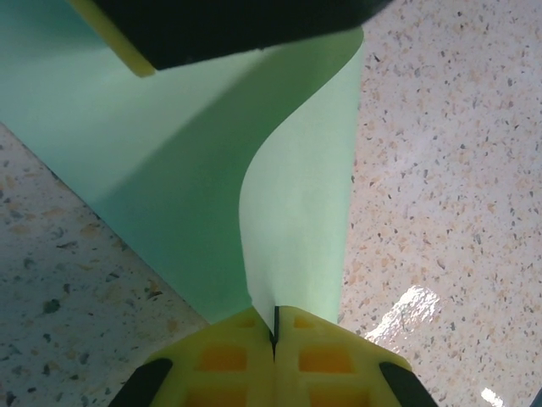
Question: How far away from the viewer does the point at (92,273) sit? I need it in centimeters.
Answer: 8.6cm

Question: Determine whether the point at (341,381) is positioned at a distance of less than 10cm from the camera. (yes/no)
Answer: yes

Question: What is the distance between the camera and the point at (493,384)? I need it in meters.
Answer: 0.161m

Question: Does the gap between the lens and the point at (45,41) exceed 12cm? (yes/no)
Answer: no

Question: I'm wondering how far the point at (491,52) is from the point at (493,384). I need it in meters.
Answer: 0.160m

